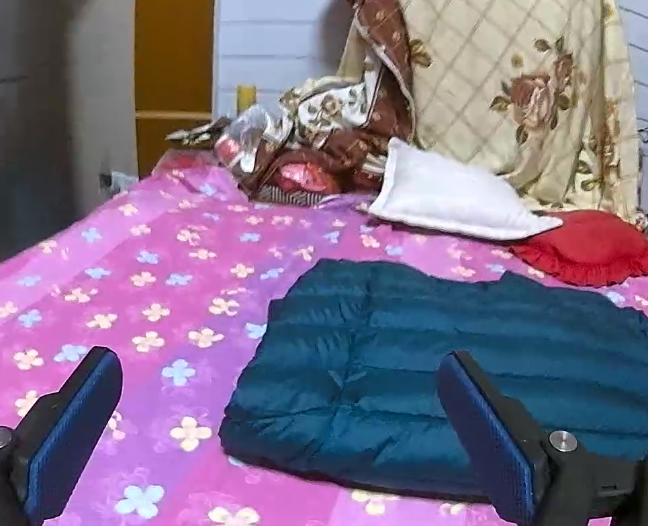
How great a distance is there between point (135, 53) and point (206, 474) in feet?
4.845

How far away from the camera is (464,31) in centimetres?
97.5

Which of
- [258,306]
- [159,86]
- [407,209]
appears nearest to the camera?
[258,306]

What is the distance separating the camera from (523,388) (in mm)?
325

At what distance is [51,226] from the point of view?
1.356 m

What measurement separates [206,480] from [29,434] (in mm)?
289

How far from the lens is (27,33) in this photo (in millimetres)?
916

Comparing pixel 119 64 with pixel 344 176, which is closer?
pixel 344 176

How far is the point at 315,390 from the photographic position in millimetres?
329

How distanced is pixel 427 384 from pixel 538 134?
96.1cm

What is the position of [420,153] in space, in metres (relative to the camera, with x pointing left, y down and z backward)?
(-0.262, -0.289, -1.059)

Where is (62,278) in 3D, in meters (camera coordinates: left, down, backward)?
(0.410, 0.029, -0.560)

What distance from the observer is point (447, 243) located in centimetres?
81.7

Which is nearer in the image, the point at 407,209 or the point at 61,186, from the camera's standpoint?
the point at 407,209

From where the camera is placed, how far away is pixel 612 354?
36.0 cm

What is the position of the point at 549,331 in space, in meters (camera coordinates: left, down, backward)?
(-0.238, 0.072, -0.386)

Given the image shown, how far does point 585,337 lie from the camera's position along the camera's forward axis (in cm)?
37.9

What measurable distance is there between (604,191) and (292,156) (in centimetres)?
87.7

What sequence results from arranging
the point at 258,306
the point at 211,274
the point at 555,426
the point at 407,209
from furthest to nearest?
the point at 407,209 > the point at 211,274 > the point at 258,306 > the point at 555,426

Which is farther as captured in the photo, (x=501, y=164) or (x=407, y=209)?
(x=501, y=164)

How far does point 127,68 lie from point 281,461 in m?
1.513

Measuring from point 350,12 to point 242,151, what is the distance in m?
0.576

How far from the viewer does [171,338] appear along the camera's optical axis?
0.475 m
